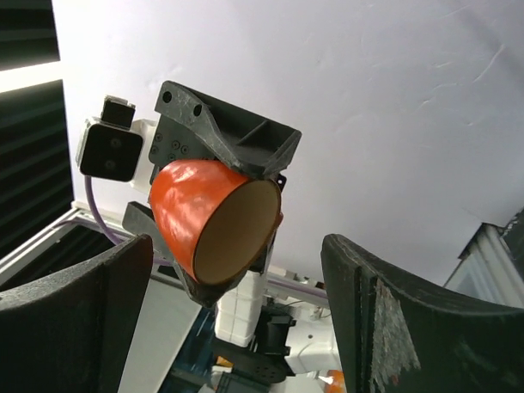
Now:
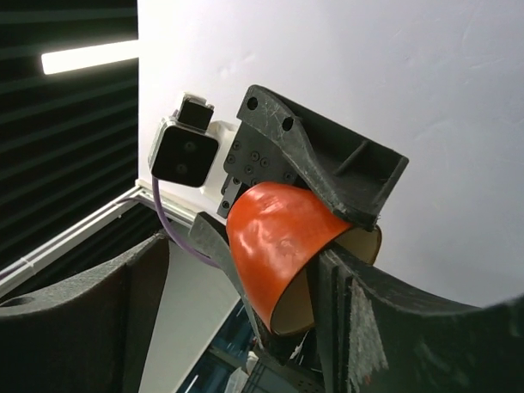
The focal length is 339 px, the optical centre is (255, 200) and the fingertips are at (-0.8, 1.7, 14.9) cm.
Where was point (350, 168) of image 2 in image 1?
[253, 140]
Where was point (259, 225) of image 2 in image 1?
[175, 191]
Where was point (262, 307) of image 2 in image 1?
[184, 259]
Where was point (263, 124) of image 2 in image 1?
[178, 113]
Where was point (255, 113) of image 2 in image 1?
[170, 105]
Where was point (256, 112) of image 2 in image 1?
[171, 104]
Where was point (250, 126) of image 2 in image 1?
[167, 117]
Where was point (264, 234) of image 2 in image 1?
[179, 196]
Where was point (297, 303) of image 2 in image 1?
[220, 255]
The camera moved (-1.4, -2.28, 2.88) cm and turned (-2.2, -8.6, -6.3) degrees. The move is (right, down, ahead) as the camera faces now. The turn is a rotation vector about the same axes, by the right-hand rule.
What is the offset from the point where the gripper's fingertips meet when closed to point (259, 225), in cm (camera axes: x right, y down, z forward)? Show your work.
Match in image 1: (175, 191)
Lens distortion: small
Without the rotation = (175, 191) rotated by (2.2, 8.6, 6.3) degrees = (229, 173)
Disparity in y = 173 - 225 = -52 px
Pixels from centre = 173 - 200 = -27 px
Depth = (focal length · move down - pixels from centre · move ahead) / disparity = (339 · (-2.28) - (-27) · 2.88) / (-52) = (-772.92 - (-77.76)) / (-52) = -695.16 / (-52) = 13.4 cm
Right of the camera = (x - centre x) · depth / focal length = (259 - 255) · 13.4 / 339 = 0.2 cm
Down from the camera = (y - centre y) · depth / focal length = (225 - 200) · 13.4 / 339 = 1.0 cm
From the fingertips = (right, down, depth) - fingertips = (0.2, 1.0, 13.4) - (-0.8, 1.7, 14.9) = (1.0, -0.7, -1.5) cm
If I closed now, would that point be between the fingertips? maybe
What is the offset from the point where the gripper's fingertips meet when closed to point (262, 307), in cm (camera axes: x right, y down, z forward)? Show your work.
Match in image 1: (184, 259)
Lens distortion: small
Without the rotation = (184, 259) rotated by (2.2, 8.6, 6.3) degrees = (231, 239)
Disparity in y = 239 - 307 = -68 px
Pixels from centre = 239 - 200 = 39 px
Depth = (focal length · move down - pixels from centre · move ahead) / disparity = (339 · (-2.28) - 39 · 2.88) / (-68) = (-772.92 - 112.32) / (-68) = -885.24 / (-68) = 13.0 cm
Right of the camera = (x - centre x) · depth / focal length = (262 - 255) · 13.0 / 339 = 0.3 cm
Down from the camera = (y - centre y) · depth / focal length = (307 - 200) · 13.0 / 339 = 4.1 cm
From the fingertips = (right, down, depth) - fingertips = (0.3, 4.1, 13.0) - (-0.8, 1.7, 14.9) = (1.1, 2.4, -1.9) cm
If I closed now, would that point be between the fingertips? maybe
